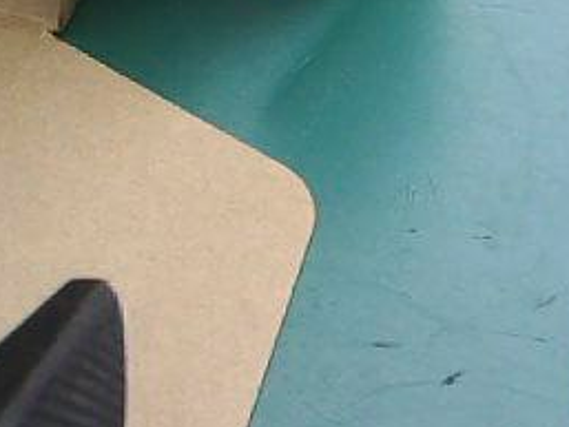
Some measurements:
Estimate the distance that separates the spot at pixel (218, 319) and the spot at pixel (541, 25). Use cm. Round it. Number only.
14
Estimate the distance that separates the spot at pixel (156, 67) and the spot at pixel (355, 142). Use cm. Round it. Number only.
7
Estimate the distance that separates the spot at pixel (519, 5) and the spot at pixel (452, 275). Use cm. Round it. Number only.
10
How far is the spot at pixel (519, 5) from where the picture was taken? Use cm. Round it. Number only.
34
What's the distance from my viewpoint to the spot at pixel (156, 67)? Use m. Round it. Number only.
0.33
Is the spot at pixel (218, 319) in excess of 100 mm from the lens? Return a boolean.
True
